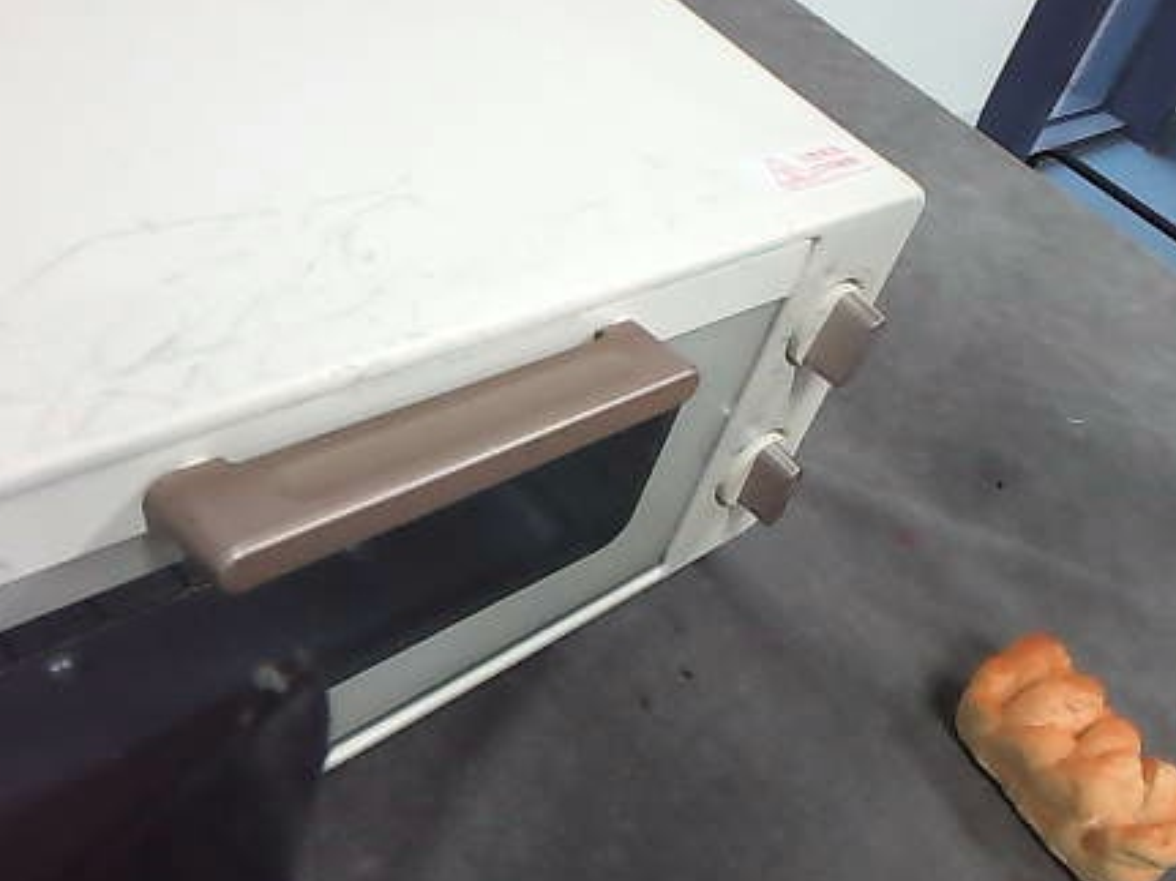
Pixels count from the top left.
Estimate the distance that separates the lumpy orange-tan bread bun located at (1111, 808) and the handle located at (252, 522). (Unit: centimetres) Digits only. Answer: 35.0
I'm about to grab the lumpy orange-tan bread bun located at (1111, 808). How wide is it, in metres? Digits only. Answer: 0.057
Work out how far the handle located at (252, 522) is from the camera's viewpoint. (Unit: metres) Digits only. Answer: 0.241
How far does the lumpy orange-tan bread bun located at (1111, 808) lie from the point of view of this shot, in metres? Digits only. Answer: 0.469
